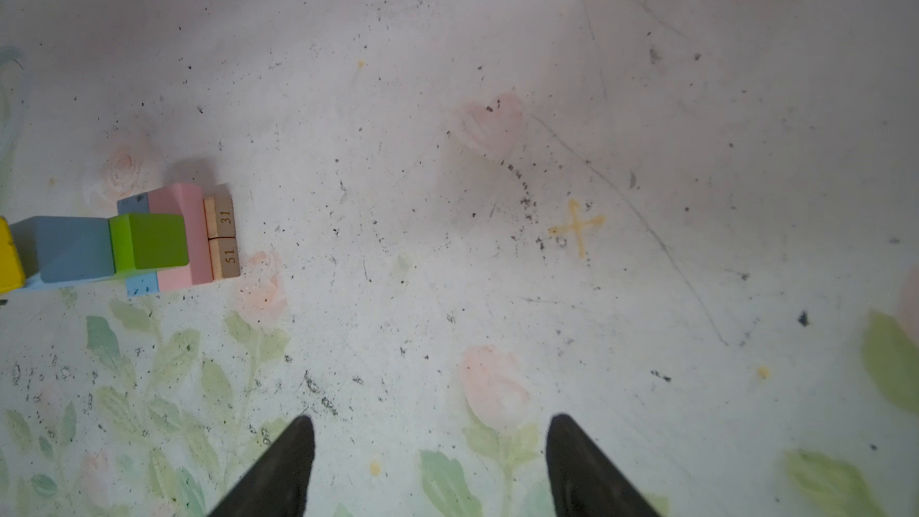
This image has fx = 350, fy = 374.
the pink brick at 178,198 vertical offset from gripper line, end-effector frame (millimetres; use signs: + is up): 11
fingertips to the blue cube at 64,246 (millimetres): 196
the pink brick at 178,198 depth along approach from fingertips (millimetres): 140
fingers to the green brick at 147,235 forward along the gripper's pointing direction (millimetres): 111
the green brick at 147,235 horizontal side vs hand: left
the pink brick at 178,198 sideways correction (millimetres; count right as positive): -151
